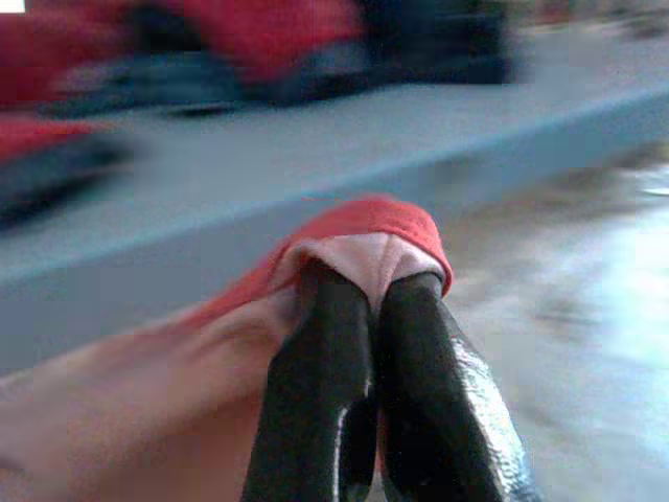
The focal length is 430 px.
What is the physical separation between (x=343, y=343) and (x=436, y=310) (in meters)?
0.017

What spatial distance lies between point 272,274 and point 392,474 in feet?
0.148

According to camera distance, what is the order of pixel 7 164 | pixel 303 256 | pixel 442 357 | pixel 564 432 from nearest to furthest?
pixel 442 357 → pixel 303 256 → pixel 7 164 → pixel 564 432

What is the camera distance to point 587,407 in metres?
0.862

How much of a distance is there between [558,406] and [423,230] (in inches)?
37.53

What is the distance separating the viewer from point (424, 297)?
71mm

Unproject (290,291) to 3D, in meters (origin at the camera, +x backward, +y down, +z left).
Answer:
(-0.089, 0.008, 0.010)

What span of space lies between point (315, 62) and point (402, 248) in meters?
0.259

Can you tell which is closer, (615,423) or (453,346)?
(453,346)

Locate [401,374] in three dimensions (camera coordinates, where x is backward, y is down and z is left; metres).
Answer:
(-0.061, 0.018, -0.009)

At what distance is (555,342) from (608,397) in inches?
6.19

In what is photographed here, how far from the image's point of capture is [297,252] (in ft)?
0.274

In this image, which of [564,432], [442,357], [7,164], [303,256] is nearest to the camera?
[442,357]

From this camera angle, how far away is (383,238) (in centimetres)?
7.9

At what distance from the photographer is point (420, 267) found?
78mm

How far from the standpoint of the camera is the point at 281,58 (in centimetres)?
29.2

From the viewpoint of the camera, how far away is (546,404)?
87.4 cm

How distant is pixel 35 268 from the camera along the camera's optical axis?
0.464ft

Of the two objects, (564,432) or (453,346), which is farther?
(564,432)

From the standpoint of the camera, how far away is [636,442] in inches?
31.93

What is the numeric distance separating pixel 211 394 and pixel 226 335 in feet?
0.043

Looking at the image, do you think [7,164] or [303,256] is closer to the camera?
[303,256]

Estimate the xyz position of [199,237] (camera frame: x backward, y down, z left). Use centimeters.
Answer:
(-16.4, -0.5, 5.4)
